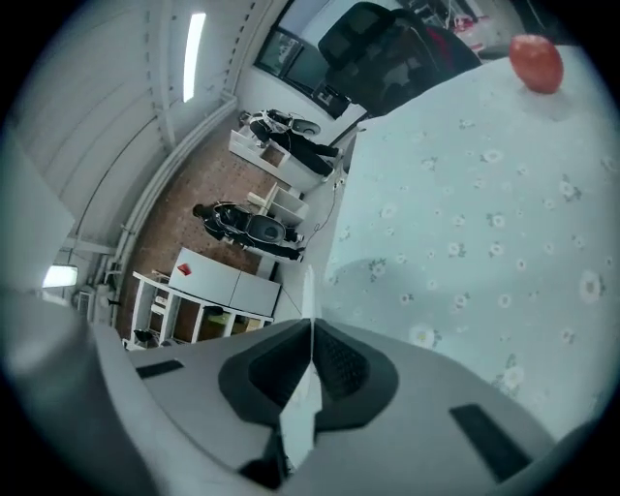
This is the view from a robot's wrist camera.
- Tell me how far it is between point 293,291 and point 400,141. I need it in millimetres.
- 1934 millimetres.
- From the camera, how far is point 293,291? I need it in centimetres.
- 192.4 centimetres.
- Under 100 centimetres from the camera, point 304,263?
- Nope.
